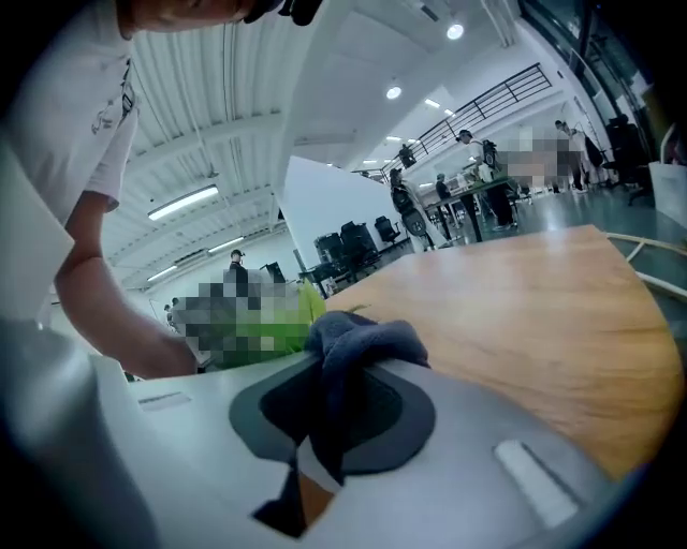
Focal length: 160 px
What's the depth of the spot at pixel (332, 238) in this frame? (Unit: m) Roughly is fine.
Approx. 3.5 metres.

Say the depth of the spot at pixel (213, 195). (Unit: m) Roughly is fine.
Approx. 2.6 metres.

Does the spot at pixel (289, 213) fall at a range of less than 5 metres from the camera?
Yes.

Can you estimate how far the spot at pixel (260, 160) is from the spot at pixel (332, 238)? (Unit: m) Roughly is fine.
Approx. 2.1 metres.

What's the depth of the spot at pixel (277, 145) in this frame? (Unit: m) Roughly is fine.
Approx. 2.0 metres.

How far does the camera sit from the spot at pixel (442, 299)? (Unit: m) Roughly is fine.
Approx. 0.4 metres.

